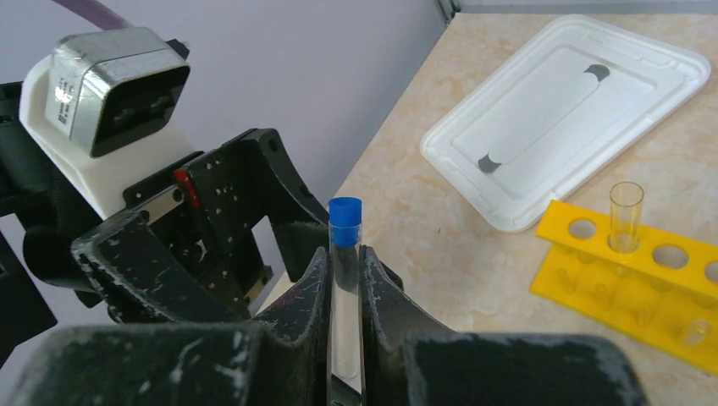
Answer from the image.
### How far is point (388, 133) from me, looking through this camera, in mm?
Estimated at 635 millimetres.

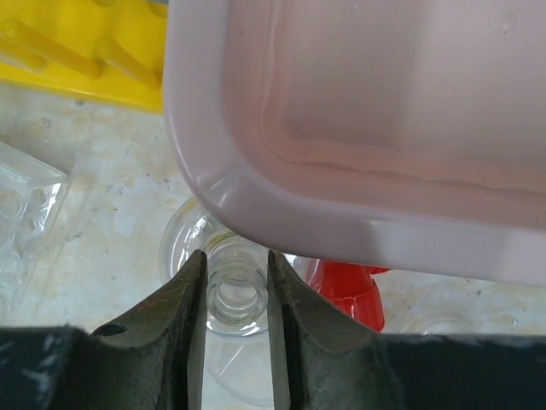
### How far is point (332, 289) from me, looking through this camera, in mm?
Estimated at 186 millimetres.

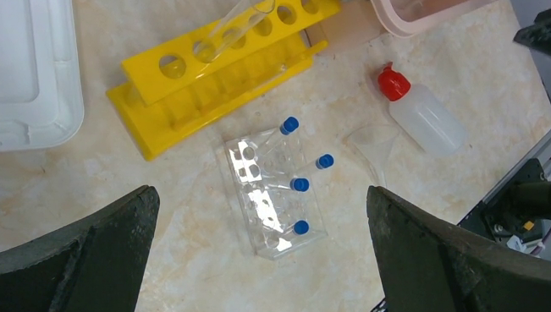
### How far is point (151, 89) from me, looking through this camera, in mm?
Estimated at 279 millimetres.

